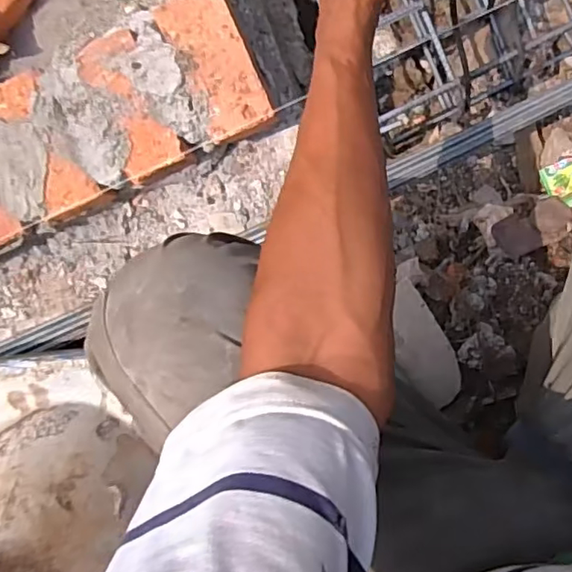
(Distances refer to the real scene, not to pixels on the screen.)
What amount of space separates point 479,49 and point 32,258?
2.322ft

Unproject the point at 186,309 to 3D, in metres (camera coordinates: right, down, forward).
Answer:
(-0.049, 0.011, 0.326)

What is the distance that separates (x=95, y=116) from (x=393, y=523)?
20.82 inches

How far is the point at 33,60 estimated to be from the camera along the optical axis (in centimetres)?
75.7

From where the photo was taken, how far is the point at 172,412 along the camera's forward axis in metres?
0.341

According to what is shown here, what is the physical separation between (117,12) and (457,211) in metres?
0.494

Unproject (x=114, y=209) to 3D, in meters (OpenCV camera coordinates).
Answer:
(-0.199, -0.098, 0.756)

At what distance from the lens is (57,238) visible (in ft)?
2.510

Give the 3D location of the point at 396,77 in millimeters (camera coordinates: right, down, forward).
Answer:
(191, -352, 911)

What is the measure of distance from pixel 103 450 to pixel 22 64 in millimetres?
472

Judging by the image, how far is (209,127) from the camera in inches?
25.74

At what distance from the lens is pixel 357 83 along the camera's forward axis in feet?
1.175

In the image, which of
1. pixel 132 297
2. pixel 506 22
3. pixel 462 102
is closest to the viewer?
pixel 132 297

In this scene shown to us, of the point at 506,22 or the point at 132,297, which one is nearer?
the point at 132,297

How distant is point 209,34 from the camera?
24.92 inches

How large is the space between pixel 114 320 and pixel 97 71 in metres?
0.423

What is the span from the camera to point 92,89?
0.667m

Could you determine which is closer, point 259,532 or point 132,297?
point 259,532

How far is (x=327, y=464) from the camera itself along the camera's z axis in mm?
251

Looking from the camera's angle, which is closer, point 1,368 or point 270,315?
point 270,315

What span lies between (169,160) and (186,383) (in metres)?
0.391

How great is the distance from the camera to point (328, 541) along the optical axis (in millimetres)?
236

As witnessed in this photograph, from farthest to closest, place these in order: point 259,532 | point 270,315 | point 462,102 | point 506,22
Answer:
point 506,22 → point 462,102 → point 270,315 → point 259,532
